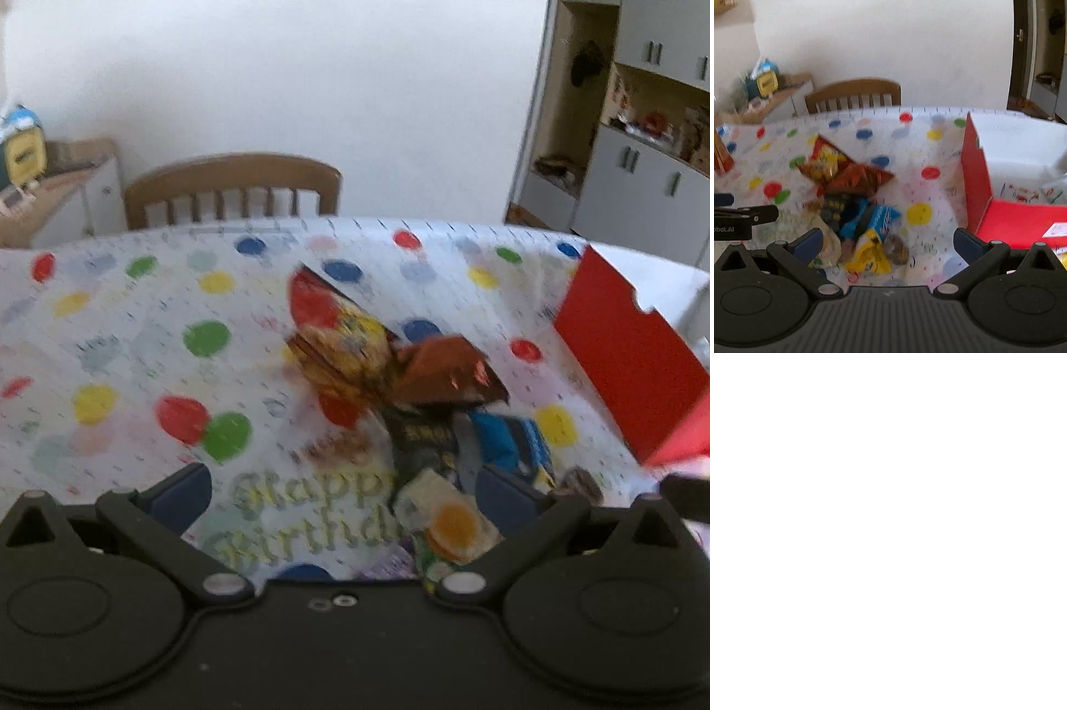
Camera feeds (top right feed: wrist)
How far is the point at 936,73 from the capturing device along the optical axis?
1.09m

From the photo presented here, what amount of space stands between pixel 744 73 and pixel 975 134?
1.29 m

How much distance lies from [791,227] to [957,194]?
28.7 centimetres

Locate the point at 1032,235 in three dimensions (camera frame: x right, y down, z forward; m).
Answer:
(0.183, 0.075, 0.207)

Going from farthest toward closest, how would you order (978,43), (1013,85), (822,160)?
(1013,85) → (978,43) → (822,160)

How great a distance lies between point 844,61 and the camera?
1.07m

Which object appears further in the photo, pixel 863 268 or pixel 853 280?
pixel 853 280

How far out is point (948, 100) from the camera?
1205mm

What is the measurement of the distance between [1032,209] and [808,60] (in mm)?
1338

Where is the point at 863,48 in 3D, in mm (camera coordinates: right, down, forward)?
(-156, -749, 1013)

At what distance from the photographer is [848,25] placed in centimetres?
91.3

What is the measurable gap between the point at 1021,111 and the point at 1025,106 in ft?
0.64

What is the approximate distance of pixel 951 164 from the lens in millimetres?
388

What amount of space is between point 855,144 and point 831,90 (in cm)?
52.1

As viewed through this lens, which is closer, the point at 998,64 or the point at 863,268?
the point at 863,268

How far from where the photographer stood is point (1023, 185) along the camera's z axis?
0.32 m

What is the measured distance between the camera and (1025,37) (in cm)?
185.8

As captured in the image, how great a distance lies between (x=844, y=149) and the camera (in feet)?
1.53

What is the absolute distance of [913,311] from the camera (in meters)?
0.05

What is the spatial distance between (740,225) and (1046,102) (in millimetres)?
3017

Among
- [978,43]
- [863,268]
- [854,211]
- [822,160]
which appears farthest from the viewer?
[978,43]

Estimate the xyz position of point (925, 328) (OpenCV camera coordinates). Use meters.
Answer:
(0.009, 0.037, 0.040)

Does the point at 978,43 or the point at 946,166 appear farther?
the point at 978,43
